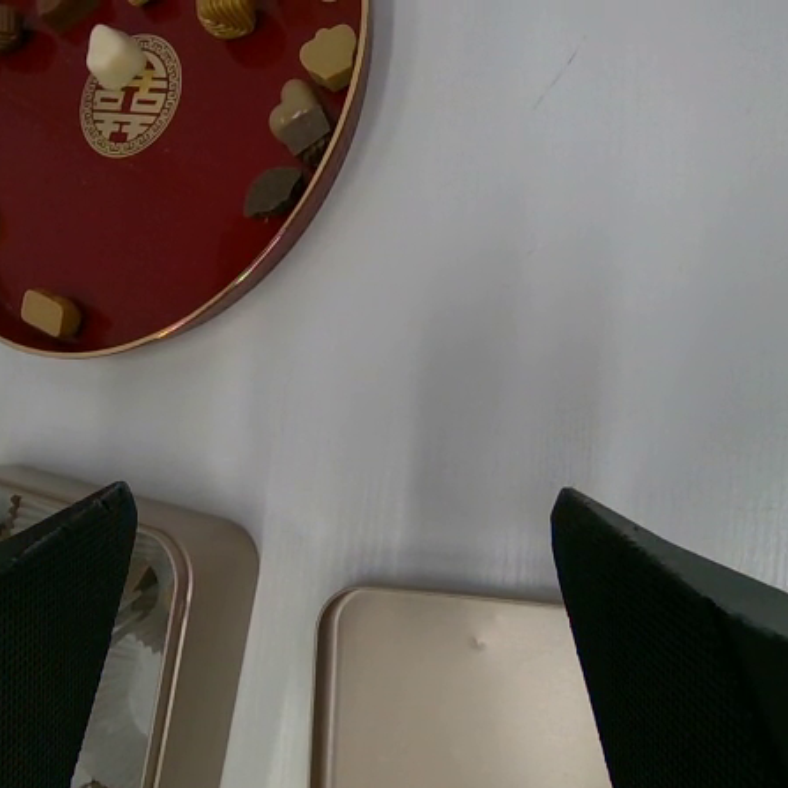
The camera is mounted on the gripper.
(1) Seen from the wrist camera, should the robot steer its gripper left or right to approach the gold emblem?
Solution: Left.
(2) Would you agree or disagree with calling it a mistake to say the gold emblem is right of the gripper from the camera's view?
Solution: Agree.
